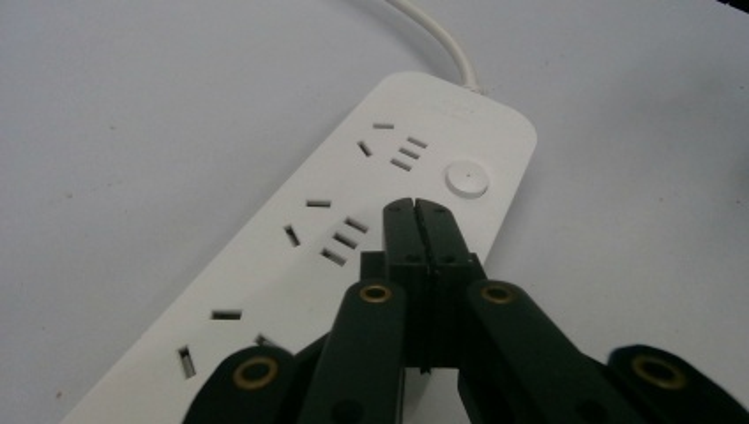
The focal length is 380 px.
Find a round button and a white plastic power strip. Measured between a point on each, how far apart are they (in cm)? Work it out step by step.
Round button: at (467, 177), depth ≈ 12.7 cm
White plastic power strip: at (430, 143), depth ≈ 13.7 cm
Difference in the image plane ≈ 1.7 cm
Depth difference = 13.7 - 12.7 = 1.0 cm
Distance = √(difference in the image plane² + depth difference²) = √(1.7² + 1.0²) = 2.0 cm
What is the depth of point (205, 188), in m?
0.157
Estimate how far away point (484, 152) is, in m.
0.137
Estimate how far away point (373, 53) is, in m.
0.217
